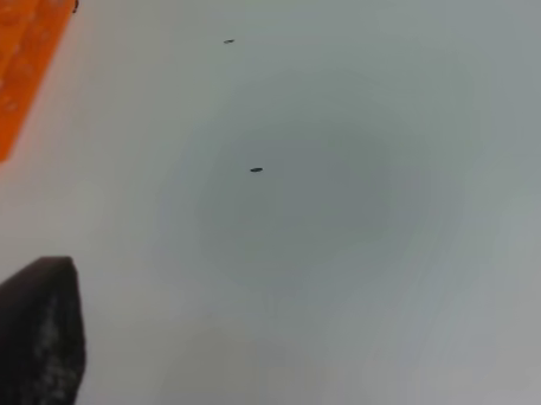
What is the Euclidean distance from the gripper fingertips to the orange test tube rack at column 4, row 26? I need it in millimeters.
429

